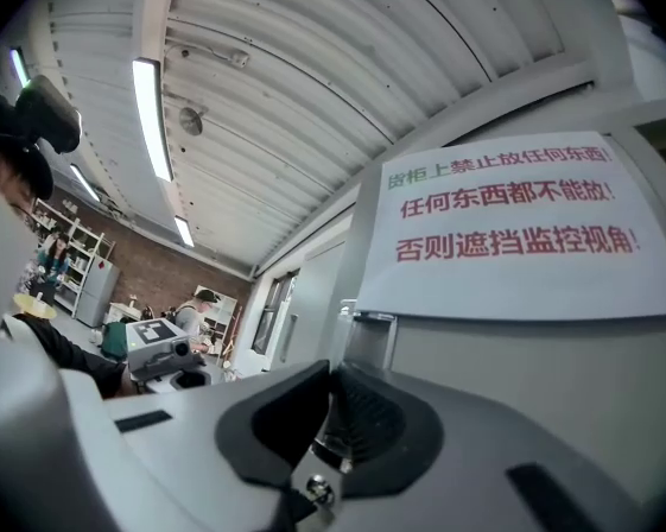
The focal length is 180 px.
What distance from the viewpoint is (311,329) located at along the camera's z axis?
293 mm

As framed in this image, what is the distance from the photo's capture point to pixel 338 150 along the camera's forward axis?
4.089 feet

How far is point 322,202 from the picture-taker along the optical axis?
180.8 centimetres

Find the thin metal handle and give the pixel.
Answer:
[365,337]

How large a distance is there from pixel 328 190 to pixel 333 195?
64 mm

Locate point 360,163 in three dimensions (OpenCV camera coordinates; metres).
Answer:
(0.206, -0.803, 1.301)

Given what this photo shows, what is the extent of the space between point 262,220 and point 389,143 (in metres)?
1.89

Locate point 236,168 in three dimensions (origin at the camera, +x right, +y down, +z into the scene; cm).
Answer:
(-95.2, -97.7, 157.0)

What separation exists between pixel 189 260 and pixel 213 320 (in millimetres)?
1534

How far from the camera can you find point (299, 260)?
2.56 metres

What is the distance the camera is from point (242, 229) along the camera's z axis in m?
2.75

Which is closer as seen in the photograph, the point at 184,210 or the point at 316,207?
the point at 316,207

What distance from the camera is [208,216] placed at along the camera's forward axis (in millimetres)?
2564

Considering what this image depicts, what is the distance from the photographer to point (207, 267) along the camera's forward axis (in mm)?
3932

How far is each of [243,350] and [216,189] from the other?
10.055 ft

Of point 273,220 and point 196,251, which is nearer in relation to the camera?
point 273,220

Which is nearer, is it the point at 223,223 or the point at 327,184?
the point at 327,184

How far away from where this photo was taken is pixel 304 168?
1463 millimetres
